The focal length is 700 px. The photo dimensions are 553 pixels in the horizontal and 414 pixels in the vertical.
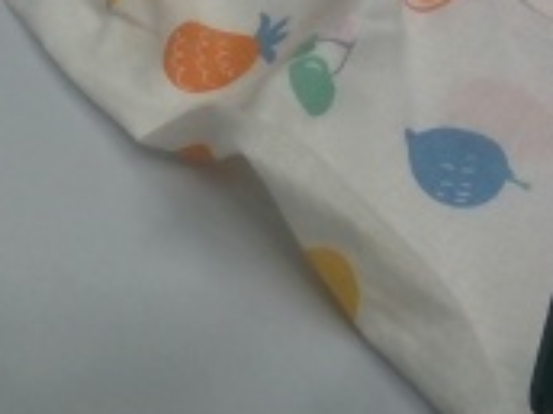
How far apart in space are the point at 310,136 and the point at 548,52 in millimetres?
94

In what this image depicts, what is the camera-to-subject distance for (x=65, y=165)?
0.588ft

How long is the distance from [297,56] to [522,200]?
0.240 ft

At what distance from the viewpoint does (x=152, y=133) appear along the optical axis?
188mm

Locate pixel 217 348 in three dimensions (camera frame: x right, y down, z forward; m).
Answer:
(-0.013, 0.031, 0.152)

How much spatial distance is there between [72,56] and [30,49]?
14mm

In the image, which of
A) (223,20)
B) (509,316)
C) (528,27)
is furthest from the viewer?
(528,27)

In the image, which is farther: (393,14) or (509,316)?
(393,14)

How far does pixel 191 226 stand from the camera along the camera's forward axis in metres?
0.173

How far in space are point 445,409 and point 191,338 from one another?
0.179 ft

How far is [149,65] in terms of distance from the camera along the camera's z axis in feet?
0.689

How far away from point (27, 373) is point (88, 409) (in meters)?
0.015

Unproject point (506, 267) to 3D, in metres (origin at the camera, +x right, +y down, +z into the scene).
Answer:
(0.054, 0.015, 0.182)

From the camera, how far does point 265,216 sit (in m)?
0.179

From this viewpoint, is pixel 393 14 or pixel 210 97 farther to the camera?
pixel 393 14

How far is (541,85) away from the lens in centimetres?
23.4

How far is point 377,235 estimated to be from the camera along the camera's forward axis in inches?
6.72

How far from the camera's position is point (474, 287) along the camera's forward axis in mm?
177

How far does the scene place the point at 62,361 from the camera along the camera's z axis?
14.3 centimetres

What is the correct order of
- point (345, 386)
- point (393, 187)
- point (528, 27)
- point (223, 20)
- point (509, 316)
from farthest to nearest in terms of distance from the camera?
point (528, 27)
point (223, 20)
point (393, 187)
point (509, 316)
point (345, 386)

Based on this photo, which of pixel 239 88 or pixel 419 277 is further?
pixel 239 88

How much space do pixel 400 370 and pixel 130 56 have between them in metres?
0.121

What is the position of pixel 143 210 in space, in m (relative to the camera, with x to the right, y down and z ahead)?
(-0.034, 0.001, 0.174)
